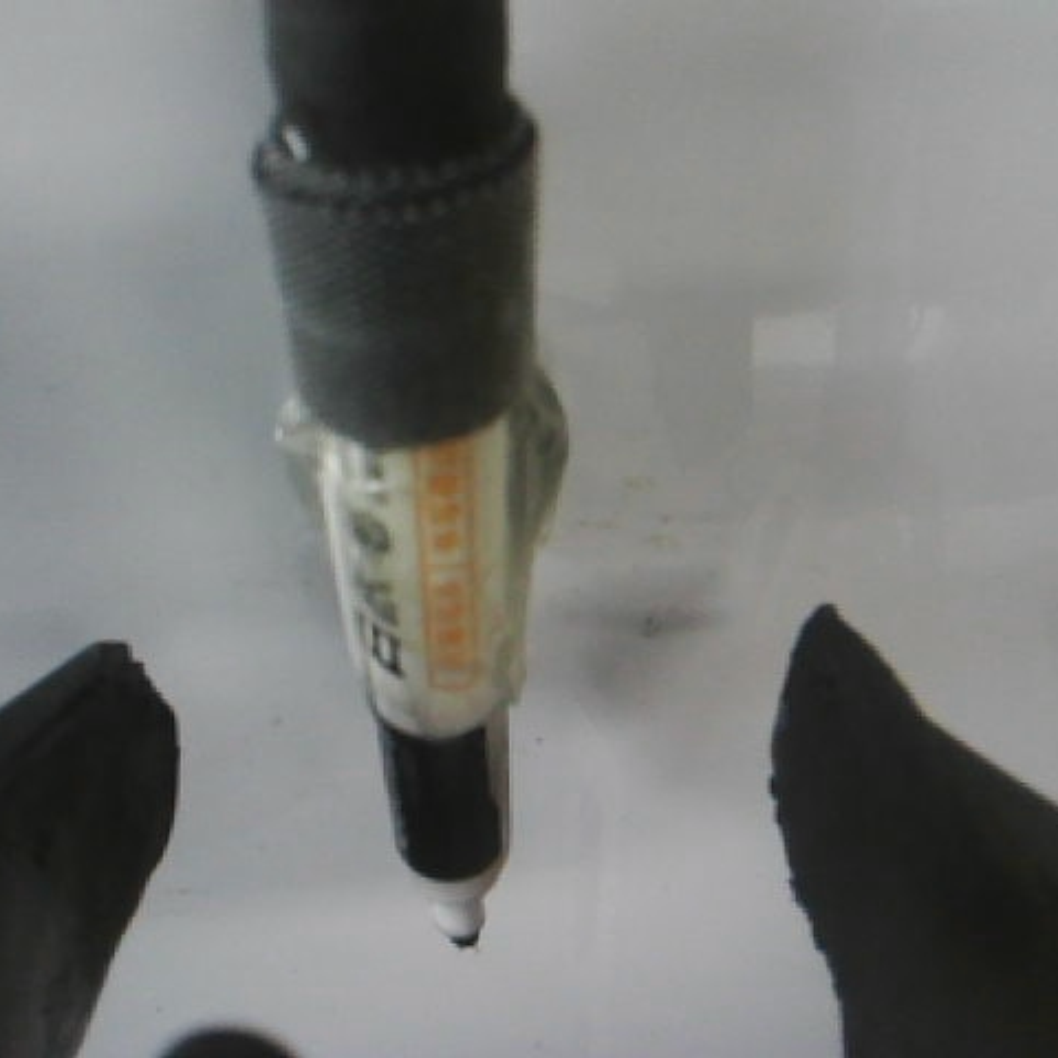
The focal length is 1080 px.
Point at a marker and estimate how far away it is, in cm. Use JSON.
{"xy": [422, 428], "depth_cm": 8.3}
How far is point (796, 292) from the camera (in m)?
0.11
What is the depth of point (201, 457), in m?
0.12
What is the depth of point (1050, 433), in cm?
12.6
